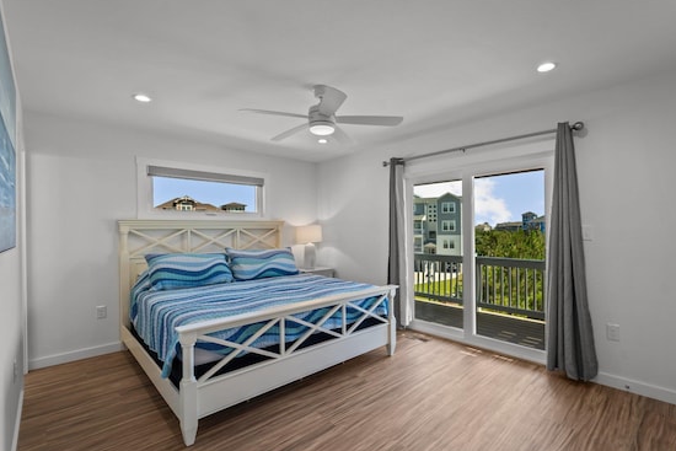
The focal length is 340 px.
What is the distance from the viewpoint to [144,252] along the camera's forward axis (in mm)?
3867

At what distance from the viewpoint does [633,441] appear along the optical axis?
193cm

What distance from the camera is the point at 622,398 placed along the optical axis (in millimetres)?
2415

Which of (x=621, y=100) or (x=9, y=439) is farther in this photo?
(x=621, y=100)

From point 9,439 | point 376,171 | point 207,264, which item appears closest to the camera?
point 9,439

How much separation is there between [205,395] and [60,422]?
1104 mm

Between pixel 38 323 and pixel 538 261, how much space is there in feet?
15.7

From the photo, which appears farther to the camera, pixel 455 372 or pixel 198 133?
pixel 198 133

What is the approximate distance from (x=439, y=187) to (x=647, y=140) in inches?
74.6

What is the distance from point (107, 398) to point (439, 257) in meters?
3.38

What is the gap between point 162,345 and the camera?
240 centimetres

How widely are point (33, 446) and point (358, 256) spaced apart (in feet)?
11.5

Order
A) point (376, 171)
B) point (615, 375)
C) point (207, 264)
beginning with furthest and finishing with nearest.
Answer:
point (376, 171), point (207, 264), point (615, 375)

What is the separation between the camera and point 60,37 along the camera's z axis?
2.09 m

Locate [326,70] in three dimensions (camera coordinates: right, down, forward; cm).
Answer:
(-8, -108, 243)

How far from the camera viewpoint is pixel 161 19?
190cm

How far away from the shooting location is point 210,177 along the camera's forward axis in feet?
14.5

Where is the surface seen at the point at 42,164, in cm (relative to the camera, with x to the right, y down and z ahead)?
(-276, -57, 337)

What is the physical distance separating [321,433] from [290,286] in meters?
1.55

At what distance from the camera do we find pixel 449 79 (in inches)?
101

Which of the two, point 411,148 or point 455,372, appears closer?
point 455,372

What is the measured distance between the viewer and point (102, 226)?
12.0ft

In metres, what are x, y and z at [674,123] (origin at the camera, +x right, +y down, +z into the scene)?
(2.41, -0.73, 2.36)
